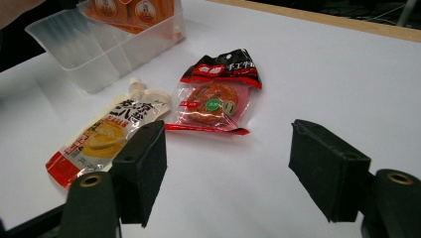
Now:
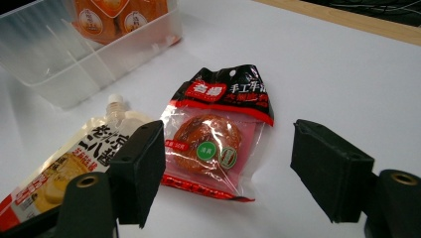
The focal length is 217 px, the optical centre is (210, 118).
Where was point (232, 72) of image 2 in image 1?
[228, 56]
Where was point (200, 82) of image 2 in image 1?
[203, 65]
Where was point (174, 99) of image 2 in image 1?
[184, 77]
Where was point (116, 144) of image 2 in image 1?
[142, 109]
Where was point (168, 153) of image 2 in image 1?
[183, 110]
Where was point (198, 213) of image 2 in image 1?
[209, 149]
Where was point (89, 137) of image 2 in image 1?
[118, 107]
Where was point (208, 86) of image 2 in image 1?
[209, 68]
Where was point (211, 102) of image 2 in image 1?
[214, 77]
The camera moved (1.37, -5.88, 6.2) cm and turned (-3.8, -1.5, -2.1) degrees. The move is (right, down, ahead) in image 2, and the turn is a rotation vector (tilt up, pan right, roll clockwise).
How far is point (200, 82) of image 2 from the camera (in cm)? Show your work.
Same point in image 1: (203, 65)
Lens distortion: small
With the camera's turn undone = (203, 65) rotated by (3.8, 1.5, 2.1) degrees = (211, 49)
Disparity in y = 49 - 82 = -33 px
Pixels from centre = 49 - 118 = -69 px
Depth = (focal length × move down - pixels from centre × move ahead) / disparity = (217 × (-5.88) - (-69) × 6.2) / (-33) = (-1275.96 - (-427.8)) / (-33) = -848.16 / (-33) = 25.7 cm
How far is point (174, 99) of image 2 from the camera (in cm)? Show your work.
Same point in image 1: (184, 77)
Lens distortion: small
With the camera's turn undone = (184, 77) rotated by (3.8, 1.5, 2.1) degrees = (191, 61)
Disparity in y = 61 - 99 = -38 px
Pixels from centre = 61 - 118 = -57 px
Depth = (focal length × move down - pixels from centre × move ahead) / disparity = (217 × (-5.88) - (-57) × 6.2) / (-38) = (-1275.96 - (-353.4)) / (-38) = -922.56 / (-38) = 24.3 cm
